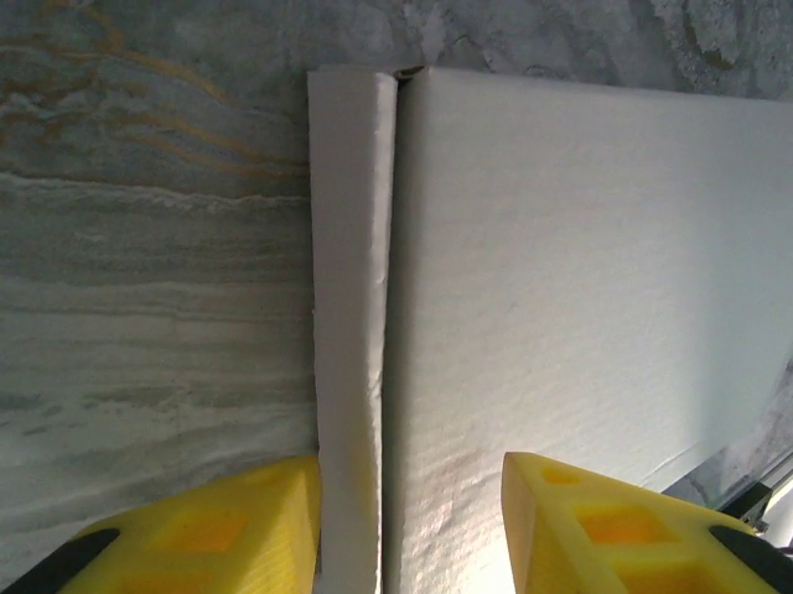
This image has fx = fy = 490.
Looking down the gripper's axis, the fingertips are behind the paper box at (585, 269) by 0.023 meters.
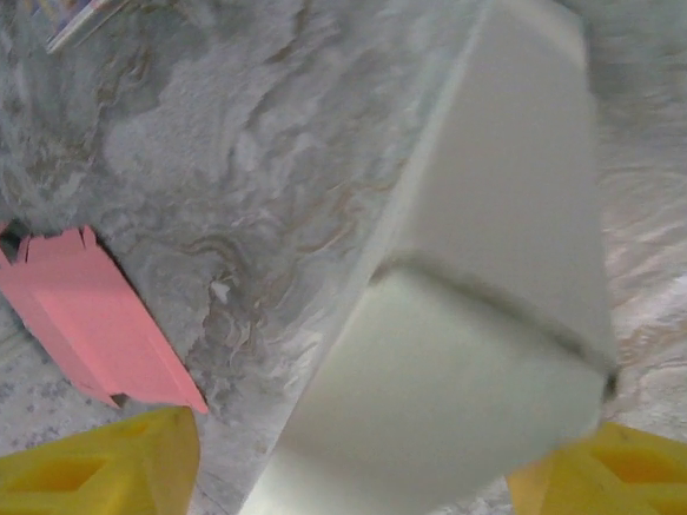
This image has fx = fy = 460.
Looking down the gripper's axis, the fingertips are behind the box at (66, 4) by 0.200 meters.
